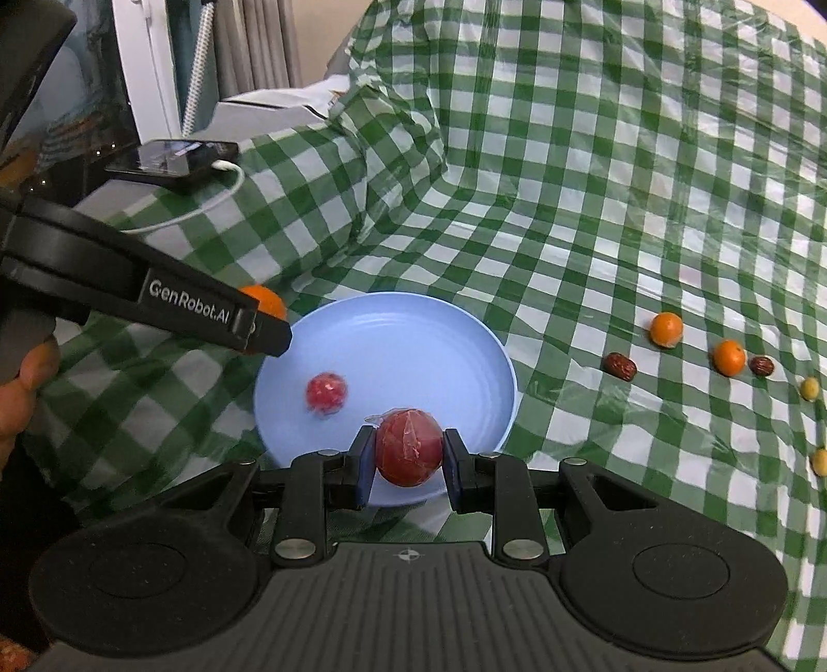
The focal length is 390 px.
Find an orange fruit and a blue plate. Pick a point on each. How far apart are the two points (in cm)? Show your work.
Orange fruit: at (667, 327), depth ≈ 32.1 cm
Blue plate: at (403, 351), depth ≈ 33.1 cm
Difference in the image plane ≈ 26.0 cm
Depth difference = 33.1 - 32.1 = 1.0 cm
Total distance = √(difference in the image plane² + depth difference²) = √(26.0² + 1.0²) = 26.0 cm
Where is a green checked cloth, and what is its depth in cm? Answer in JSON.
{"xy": [564, 171], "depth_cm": 46.3}
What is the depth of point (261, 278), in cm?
31.8
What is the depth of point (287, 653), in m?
0.034
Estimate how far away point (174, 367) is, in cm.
24.3
